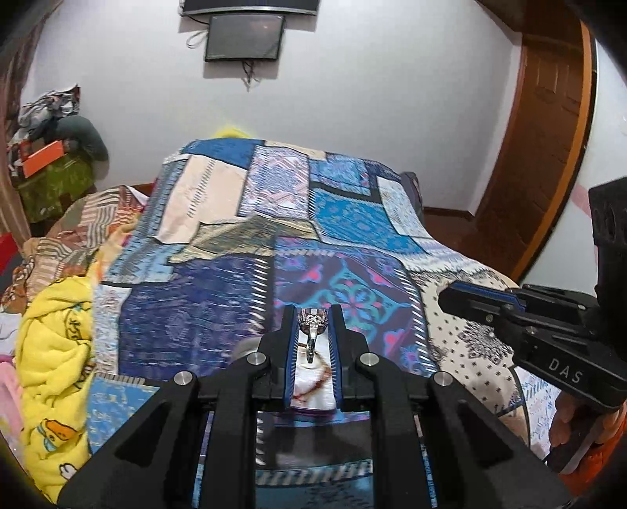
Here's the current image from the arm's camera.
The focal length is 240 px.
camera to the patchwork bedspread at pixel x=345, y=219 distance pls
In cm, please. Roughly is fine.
60
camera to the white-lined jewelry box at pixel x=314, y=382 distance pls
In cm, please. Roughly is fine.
18
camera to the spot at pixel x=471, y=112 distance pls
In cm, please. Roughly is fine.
134
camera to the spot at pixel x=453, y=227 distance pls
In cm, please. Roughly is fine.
185
